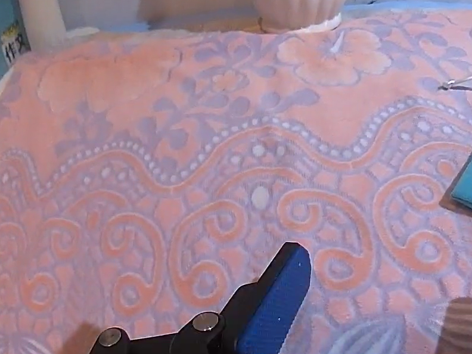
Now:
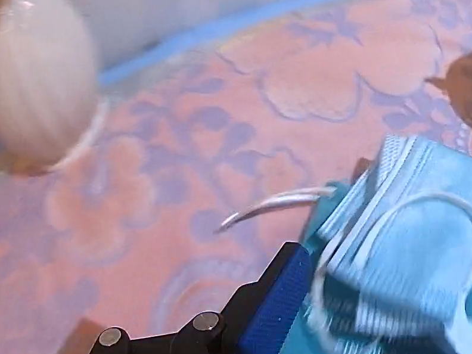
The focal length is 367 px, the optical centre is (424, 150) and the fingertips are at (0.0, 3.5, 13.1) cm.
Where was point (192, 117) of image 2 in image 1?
[420, 34]
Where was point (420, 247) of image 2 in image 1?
out of view
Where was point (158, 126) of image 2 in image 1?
[391, 32]
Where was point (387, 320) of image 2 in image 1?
out of view
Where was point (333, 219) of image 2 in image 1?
out of view
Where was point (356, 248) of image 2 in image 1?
out of view
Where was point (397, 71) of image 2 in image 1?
out of view
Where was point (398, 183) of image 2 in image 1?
out of view
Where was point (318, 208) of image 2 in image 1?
out of view
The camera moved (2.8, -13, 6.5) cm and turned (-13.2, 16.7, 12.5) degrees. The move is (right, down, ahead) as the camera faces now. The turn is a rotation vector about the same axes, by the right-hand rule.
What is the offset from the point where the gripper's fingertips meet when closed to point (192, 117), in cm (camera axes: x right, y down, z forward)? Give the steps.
In image 1: (420, 34)
Lens distortion: noticeable, but triangulation still works here
Corrected for the turn = (420, 34) rotated by (13.2, -16.7, -12.5) degrees = (262, -62)
Disparity in y = -62 − 117 = -179 px
Pixels from centre = -62 − 150 = -212 px
Depth = (focal length × move down − pixels from centre × move ahead) / disparity = (367 × (-13) − (-212) × 6.5) / (-179) = (-4771 − (-1378)) / (-179) = -3393 / (-179) = 19.0 cm
Right of the camera ≈ -14.1 cm
Down from the camera ≈ -2.0 cm
Offset = (right, down, depth) − fingertips = (-14.1, -2.0, 19.0) − (0.0, 3.5, 13.1) = (-14.1, -5.5, 5.9) cm
Between the fingers? no
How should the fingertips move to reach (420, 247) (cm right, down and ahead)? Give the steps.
In image 1: out of view, so can't triangulate
Depth by eye ≈ 14.2 cm
Right of the camera = (x − centre x) × depth / focal length = (420 − 424) × 14.2 / 367 = -0.2 cm
Down from the camera = (y − centre y) × depth / focal length = (247 − 150) × 14.2 / 367 = 3.8 cm
Offset = (right, down, depth) − fingertips = (-0.2, 3.8, 14.2) − (0.0, 3.5, 13.1) = (-0.2, 0.3, 1.1) cm
Between the fingers? maybe
